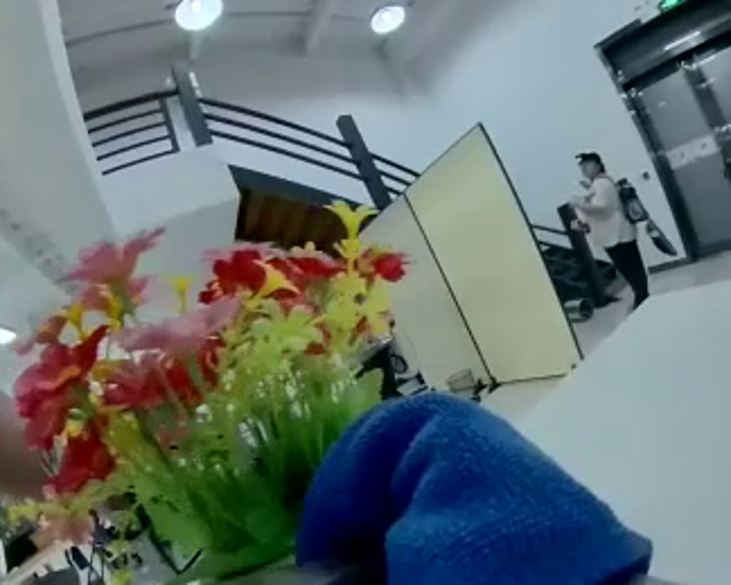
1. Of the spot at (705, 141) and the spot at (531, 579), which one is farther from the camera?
the spot at (705, 141)
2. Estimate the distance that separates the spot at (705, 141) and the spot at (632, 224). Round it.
2.2 m
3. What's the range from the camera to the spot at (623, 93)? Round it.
3.6 m
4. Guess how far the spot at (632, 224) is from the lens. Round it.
2.6 m
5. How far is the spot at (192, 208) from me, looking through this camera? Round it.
3.1 m
